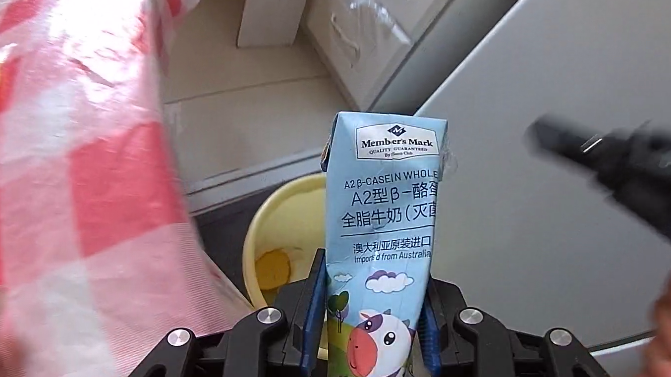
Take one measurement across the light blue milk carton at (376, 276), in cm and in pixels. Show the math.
Real span: about 3.7 cm
Endpoints: (319, 276), (430, 277)
Apparent span = sqrt((430 - 319)^2 + (277 - 276)^2) = 111 px
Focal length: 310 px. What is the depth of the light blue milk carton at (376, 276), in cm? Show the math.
Depth = focal length * real span / apparent span = 310 * 3.7 / 111 = 10.3 cm
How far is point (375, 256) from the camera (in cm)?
9.3
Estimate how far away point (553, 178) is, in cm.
26.8
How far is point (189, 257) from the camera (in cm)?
10.5
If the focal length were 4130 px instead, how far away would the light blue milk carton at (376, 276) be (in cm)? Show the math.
Depth = focal length * real span / apparent span = 4130 * 3.7 / 111 = 137.7 cm
